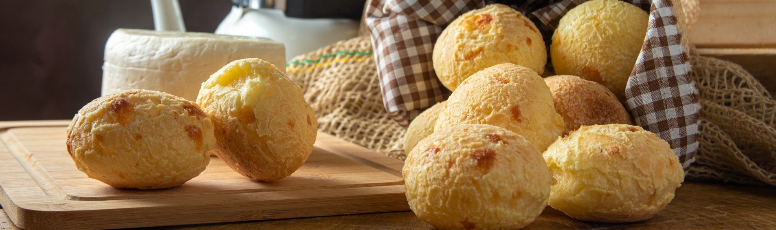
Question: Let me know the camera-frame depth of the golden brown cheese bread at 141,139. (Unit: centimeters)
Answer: 41.5

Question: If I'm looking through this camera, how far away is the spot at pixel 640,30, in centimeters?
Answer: 46.9

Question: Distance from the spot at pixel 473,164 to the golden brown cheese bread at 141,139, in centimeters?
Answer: 14.2

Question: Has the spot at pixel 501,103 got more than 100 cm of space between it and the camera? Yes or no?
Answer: no

